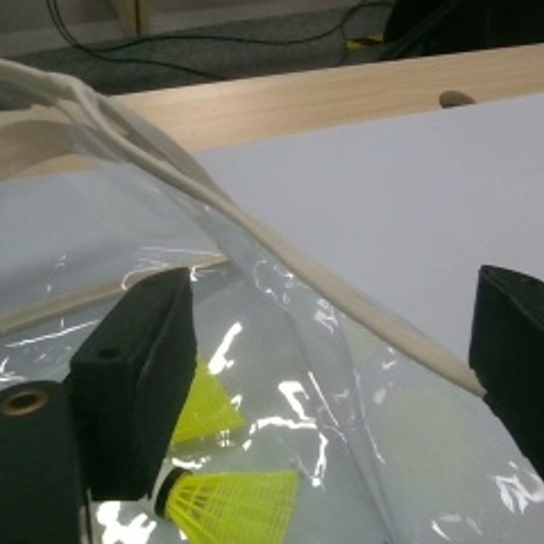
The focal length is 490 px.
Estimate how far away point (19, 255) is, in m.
0.331
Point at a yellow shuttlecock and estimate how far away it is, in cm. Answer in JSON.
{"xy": [230, 506], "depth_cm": 26.5}
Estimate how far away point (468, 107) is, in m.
0.515
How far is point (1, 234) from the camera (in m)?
0.336
